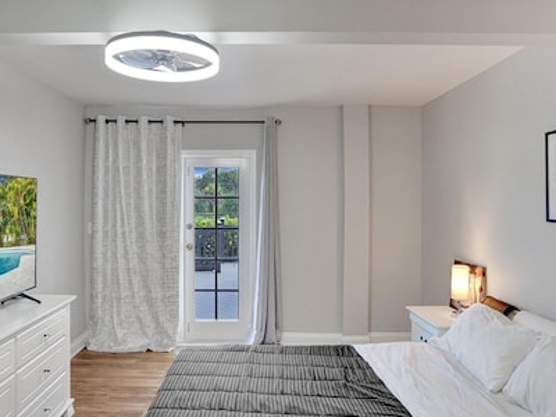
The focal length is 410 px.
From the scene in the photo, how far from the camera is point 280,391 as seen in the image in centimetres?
207

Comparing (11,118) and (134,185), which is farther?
(134,185)

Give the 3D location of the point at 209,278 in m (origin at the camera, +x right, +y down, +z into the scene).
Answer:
(-0.75, 0.75, 4.33)

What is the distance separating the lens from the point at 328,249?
14.2ft

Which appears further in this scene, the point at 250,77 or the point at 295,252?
the point at 295,252

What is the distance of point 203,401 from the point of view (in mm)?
1937

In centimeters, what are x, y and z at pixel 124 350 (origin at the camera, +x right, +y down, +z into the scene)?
(-156, 144, 406)

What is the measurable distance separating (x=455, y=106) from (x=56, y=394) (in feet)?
12.5

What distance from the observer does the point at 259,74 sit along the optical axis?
10.3ft

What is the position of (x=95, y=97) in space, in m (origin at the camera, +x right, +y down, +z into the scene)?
(-1.79, -1.08, 3.83)

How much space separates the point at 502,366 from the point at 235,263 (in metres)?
2.74

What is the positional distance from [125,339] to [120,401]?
106 centimetres

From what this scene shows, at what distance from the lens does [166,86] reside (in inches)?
138

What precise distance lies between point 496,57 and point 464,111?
62 centimetres

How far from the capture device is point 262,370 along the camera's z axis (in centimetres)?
231

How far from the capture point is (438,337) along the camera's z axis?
2.89m

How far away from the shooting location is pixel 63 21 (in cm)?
185

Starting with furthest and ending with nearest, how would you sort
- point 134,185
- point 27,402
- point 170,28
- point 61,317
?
1. point 134,185
2. point 61,317
3. point 27,402
4. point 170,28

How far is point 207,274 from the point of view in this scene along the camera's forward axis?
4.33 m

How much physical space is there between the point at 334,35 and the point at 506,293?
215 centimetres

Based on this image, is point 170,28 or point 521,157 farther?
point 521,157

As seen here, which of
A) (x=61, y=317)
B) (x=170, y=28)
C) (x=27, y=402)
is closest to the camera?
(x=170, y=28)

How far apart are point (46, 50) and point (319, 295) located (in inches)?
129
